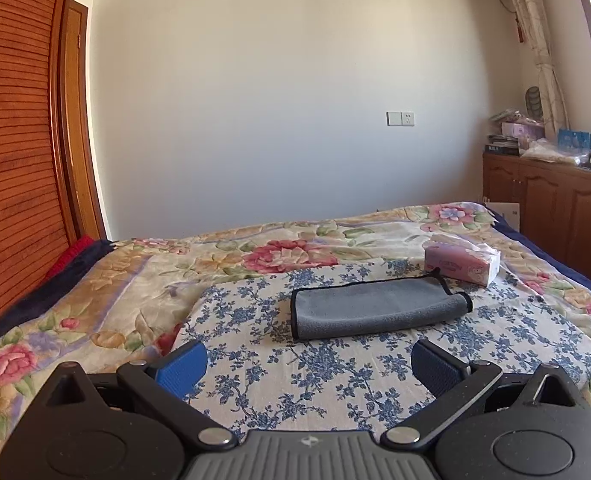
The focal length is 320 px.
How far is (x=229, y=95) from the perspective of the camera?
1678 millimetres

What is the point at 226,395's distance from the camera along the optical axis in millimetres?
356

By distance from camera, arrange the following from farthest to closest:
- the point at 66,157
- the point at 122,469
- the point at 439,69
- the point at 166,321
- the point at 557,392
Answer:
the point at 439,69 → the point at 66,157 → the point at 166,321 → the point at 557,392 → the point at 122,469

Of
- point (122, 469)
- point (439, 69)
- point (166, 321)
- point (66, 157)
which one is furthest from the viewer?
point (439, 69)

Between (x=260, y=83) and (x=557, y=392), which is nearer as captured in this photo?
(x=557, y=392)

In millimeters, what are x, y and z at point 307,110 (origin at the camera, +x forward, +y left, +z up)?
(1717, -61, 741)

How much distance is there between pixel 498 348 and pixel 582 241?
1.176 metres

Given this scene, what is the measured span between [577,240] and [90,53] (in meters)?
2.961

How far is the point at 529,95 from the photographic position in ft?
5.103

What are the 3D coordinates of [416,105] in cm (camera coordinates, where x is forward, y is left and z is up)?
(170.3, -71.5, 83.0)

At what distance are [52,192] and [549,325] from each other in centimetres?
128.4

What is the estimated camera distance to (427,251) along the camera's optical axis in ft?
2.114

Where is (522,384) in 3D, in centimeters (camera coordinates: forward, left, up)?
(7.3, -7.1, -4.4)

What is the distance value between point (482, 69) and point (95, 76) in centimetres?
250.6

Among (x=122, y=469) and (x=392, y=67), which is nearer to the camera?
(x=122, y=469)

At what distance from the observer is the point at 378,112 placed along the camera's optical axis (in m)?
1.722

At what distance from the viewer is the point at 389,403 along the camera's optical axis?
314mm

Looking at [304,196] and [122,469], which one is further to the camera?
[304,196]

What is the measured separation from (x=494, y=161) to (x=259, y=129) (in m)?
1.438

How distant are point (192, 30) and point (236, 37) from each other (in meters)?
0.283

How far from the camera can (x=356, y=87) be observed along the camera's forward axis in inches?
65.98

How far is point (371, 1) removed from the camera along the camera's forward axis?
1.496 meters

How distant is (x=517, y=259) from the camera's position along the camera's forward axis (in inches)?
27.50
